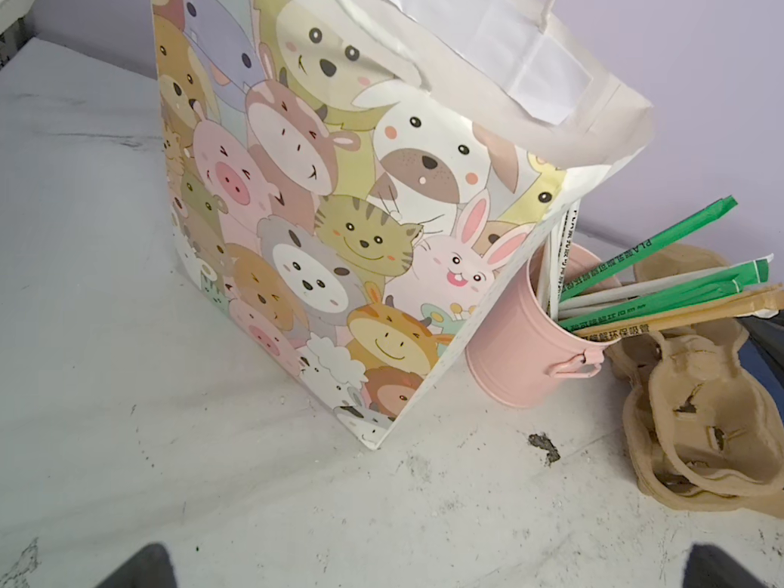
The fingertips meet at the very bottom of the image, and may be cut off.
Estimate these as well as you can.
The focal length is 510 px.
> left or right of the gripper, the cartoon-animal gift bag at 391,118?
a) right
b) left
b
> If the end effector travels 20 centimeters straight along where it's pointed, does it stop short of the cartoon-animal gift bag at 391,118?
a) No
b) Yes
a
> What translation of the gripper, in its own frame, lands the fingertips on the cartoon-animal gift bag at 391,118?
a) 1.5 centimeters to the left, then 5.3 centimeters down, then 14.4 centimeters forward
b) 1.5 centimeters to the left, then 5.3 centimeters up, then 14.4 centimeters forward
b
